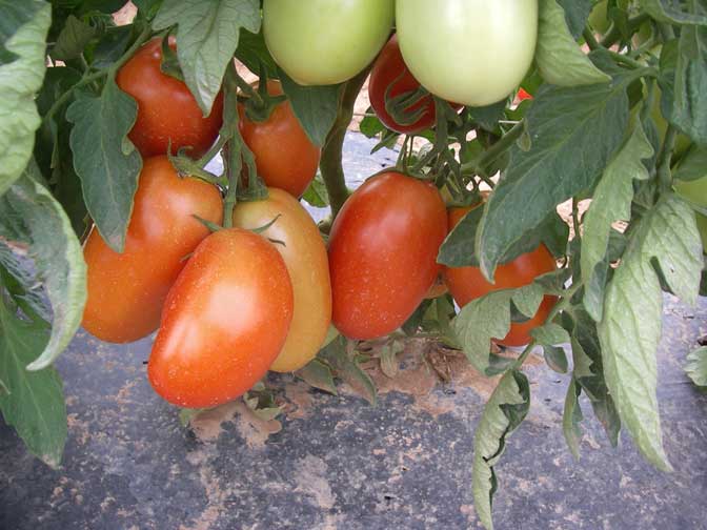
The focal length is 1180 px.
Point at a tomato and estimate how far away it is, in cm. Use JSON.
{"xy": [145, 253], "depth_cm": 49.1}
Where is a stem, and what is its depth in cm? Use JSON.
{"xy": [338, 145], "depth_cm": 65.7}
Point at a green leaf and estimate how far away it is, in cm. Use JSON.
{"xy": [646, 316], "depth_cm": 43.7}
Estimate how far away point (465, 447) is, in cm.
81.6
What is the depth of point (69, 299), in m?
0.375
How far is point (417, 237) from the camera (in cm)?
56.2
